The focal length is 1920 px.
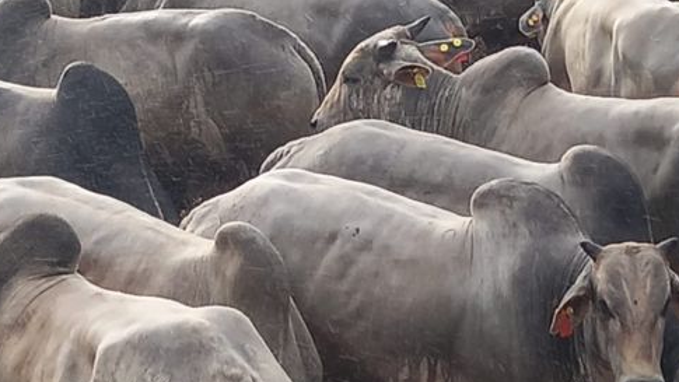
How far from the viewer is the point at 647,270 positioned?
284 inches

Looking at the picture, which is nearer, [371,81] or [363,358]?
[363,358]

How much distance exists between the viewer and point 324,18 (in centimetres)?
1125

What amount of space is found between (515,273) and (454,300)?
28cm

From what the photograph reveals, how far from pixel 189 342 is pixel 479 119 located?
3.93 m

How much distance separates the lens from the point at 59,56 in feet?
34.8

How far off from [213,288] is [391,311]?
933 millimetres

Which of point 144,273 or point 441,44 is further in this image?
point 441,44

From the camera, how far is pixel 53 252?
7333 millimetres

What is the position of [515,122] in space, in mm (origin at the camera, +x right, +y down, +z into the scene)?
(878, -341, 9588)

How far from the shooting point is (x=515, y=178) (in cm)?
849

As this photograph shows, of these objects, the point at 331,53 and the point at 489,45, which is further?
the point at 489,45

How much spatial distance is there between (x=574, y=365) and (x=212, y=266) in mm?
1471

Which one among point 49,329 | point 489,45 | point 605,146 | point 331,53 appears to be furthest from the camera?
point 489,45

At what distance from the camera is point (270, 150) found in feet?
33.6

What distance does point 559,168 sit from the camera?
854 cm

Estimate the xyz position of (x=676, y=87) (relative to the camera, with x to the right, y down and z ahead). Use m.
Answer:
(1.79, -0.55, 10.22)

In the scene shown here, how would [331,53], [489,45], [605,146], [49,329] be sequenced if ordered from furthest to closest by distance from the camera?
[489,45] → [331,53] → [605,146] → [49,329]

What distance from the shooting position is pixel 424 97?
9949mm

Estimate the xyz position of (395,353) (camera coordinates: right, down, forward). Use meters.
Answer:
(0.23, 0.67, 7.89)

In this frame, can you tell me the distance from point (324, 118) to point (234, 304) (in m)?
2.94

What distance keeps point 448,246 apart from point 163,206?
2.06 m

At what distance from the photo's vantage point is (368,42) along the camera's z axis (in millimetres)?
10069
